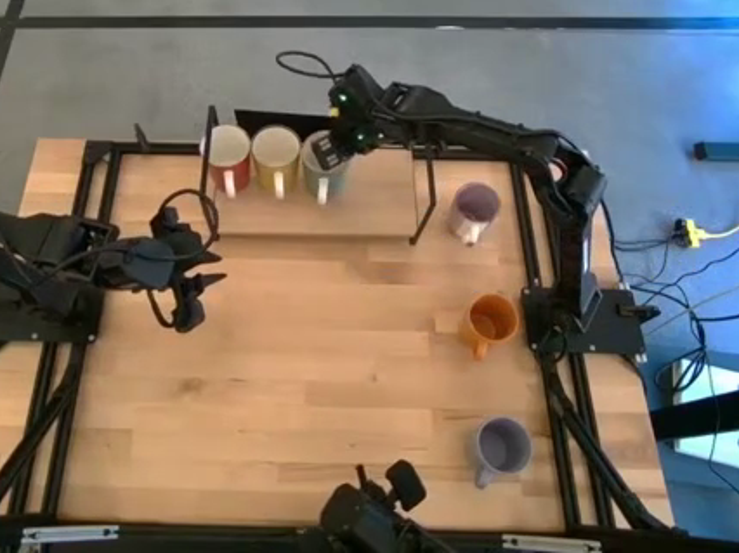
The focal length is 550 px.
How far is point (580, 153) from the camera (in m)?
0.74
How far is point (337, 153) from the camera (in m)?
0.95
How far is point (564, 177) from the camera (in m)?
0.75
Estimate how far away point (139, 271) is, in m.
0.65
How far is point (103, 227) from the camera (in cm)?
69.6
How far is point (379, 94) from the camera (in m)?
0.84
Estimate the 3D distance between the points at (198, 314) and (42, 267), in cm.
20.5
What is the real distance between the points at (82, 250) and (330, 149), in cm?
44.4
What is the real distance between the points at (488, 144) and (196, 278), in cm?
44.8
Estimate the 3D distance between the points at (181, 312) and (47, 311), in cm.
29.5
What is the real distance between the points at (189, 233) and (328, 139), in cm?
32.4
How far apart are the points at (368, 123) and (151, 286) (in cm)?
42.1
